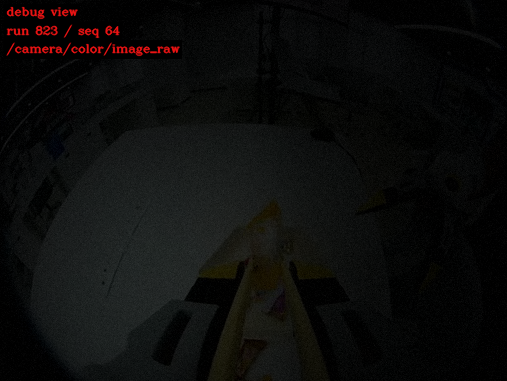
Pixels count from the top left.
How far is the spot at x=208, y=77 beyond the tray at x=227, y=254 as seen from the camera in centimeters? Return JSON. {"value_cm": 339}
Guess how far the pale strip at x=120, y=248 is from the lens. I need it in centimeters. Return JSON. {"value_cm": 31}
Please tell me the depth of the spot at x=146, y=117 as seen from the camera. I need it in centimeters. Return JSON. {"value_cm": 230}
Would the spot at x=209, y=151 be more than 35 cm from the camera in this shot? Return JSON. {"value": true}
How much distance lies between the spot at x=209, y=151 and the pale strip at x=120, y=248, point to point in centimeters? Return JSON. {"value_cm": 41}
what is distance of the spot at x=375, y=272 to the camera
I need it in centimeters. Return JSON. {"value_cm": 25}
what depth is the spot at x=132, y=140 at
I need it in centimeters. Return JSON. {"value_cm": 71}
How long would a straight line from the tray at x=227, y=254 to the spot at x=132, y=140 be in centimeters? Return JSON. {"value_cm": 81}
